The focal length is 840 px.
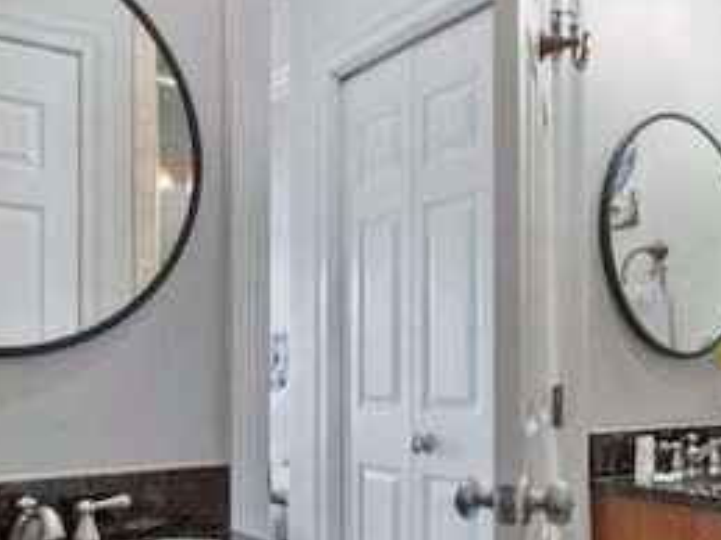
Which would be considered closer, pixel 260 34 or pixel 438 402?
pixel 260 34

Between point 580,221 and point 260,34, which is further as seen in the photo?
point 580,221

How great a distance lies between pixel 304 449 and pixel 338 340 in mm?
397

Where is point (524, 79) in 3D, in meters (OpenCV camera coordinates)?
(0.24, -0.27, 1.29)

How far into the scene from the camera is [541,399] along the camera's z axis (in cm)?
138

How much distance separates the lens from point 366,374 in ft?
8.77

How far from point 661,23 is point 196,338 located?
155cm

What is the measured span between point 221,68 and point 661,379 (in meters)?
1.33

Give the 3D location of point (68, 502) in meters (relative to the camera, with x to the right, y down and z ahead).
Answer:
(-0.44, 0.35, 1.22)

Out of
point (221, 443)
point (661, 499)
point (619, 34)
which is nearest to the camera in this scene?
point (221, 443)

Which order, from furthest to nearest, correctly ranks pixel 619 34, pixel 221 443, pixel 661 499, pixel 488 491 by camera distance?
pixel 619 34 > pixel 661 499 > pixel 221 443 > pixel 488 491

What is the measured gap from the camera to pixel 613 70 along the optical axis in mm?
2170

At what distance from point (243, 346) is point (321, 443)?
1.40 metres

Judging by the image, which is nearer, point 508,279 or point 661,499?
point 508,279

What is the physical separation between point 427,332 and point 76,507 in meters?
1.42

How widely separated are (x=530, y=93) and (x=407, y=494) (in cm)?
144

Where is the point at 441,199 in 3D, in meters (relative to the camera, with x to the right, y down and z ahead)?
(0.23, -0.19, 2.46)

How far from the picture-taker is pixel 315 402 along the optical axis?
2.77 m

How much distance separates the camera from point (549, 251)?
1.64m

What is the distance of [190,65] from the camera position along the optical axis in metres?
1.47

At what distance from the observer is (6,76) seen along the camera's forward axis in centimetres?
130

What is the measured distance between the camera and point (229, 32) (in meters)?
1.50

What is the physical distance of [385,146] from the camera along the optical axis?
2669mm
